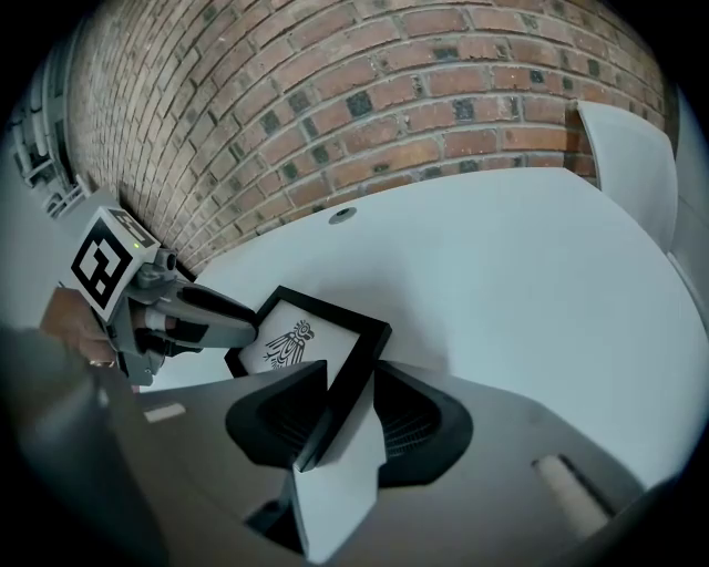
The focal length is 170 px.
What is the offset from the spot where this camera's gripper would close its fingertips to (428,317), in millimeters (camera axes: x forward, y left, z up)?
(14, -64, 26)

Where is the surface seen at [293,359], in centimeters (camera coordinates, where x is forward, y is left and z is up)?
(13.7, 5.5, -7.0)

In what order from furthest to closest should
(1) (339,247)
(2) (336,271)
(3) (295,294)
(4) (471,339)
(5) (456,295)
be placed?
(1) (339,247), (2) (336,271), (3) (295,294), (5) (456,295), (4) (471,339)

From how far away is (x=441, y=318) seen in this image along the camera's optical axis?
0.116 metres

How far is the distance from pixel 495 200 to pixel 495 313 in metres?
0.174

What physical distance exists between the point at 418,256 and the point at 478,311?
0.081 m

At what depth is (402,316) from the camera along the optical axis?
13.1 cm

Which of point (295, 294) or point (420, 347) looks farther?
point (295, 294)

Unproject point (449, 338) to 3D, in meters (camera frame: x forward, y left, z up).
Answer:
(0.104, -0.066, -0.040)

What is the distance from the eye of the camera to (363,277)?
17.7 centimetres

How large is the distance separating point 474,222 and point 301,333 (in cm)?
22.3

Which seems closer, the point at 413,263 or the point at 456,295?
the point at 456,295

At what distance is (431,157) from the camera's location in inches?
10.37

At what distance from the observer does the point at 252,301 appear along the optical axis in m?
0.241

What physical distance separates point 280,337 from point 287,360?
0.025m

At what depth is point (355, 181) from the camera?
0.332 meters

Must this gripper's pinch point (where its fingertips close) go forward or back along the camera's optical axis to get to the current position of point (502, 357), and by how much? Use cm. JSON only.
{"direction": "back", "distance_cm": 2.6}

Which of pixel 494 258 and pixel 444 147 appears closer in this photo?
pixel 494 258

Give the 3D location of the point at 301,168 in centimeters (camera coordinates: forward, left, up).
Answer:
(32.5, 11.7, 25.3)

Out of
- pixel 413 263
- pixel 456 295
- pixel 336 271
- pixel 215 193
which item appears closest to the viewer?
pixel 456 295

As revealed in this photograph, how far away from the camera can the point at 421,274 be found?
150mm

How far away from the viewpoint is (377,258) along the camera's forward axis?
188 mm

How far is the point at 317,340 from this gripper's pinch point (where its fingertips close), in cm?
4.3

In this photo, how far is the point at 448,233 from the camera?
17.0 cm

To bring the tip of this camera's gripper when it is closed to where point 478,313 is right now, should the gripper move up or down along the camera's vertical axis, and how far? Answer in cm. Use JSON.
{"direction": "up", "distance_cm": 2.9}

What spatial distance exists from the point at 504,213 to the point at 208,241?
2.960 feet

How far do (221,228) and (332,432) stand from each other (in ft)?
2.260
